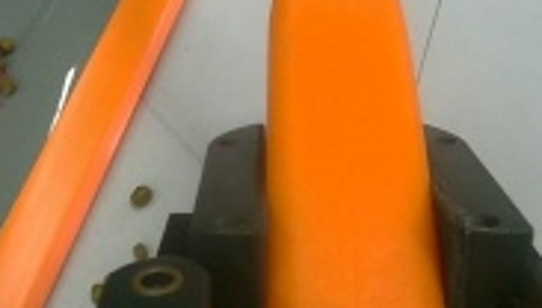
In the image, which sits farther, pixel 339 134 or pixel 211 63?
pixel 211 63

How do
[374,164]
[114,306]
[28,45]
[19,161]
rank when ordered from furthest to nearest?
[28,45] → [19,161] → [374,164] → [114,306]

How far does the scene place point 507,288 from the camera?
0.077m

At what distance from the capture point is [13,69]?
193 mm

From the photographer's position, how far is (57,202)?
0.163 metres

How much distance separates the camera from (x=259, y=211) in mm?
83

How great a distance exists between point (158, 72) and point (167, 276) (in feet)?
0.406

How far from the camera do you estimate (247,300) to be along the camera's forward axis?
79 millimetres

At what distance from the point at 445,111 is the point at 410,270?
10.6cm

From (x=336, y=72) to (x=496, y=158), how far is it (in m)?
0.090

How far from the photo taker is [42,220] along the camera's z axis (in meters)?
0.161

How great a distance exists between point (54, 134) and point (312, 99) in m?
0.101

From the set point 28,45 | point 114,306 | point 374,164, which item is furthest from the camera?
point 28,45

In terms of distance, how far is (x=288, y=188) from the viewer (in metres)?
0.088

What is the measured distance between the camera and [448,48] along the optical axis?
7.43 inches

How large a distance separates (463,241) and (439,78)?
11.5 cm

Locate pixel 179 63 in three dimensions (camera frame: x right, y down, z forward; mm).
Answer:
(-27, -27, 191)

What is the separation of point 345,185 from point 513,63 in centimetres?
11.9

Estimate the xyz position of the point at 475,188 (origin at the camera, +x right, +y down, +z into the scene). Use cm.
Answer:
(2.7, 0.5, 8.6)

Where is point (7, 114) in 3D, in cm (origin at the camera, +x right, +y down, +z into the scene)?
(-7.6, -1.2, 18.5)

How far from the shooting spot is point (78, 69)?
0.628 ft

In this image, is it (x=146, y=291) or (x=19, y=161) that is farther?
(x=19, y=161)

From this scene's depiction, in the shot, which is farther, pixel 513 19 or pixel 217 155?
pixel 513 19
